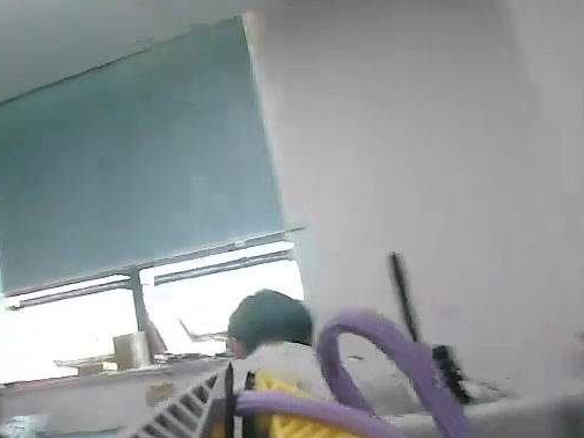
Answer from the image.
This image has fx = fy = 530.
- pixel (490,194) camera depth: 1.48 m.
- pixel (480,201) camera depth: 1.49 m.
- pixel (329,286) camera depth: 1.64 m.
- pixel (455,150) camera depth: 1.53 m.
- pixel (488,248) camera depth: 1.47 m.
